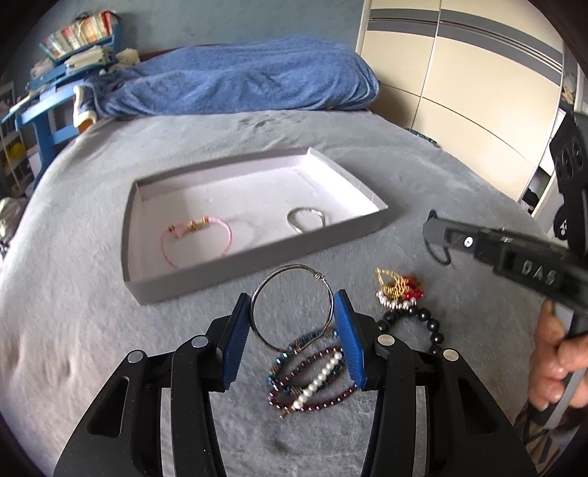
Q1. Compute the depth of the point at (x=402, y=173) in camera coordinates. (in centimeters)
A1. 44.5 centimeters

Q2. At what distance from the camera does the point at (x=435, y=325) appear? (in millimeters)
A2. 178 millimeters

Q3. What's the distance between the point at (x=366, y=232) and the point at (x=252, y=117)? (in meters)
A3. 0.609 meters

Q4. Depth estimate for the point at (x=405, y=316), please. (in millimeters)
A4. 193 millimeters

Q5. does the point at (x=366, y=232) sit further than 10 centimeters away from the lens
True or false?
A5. true

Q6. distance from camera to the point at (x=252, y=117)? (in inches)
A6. 26.1 inches

